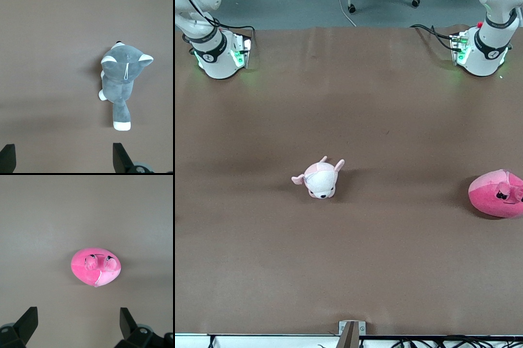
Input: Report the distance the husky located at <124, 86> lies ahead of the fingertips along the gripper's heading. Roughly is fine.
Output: 0.34 m
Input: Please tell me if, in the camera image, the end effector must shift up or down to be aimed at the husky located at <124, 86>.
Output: Up
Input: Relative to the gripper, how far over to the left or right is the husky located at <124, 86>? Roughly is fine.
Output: 0.16 m right
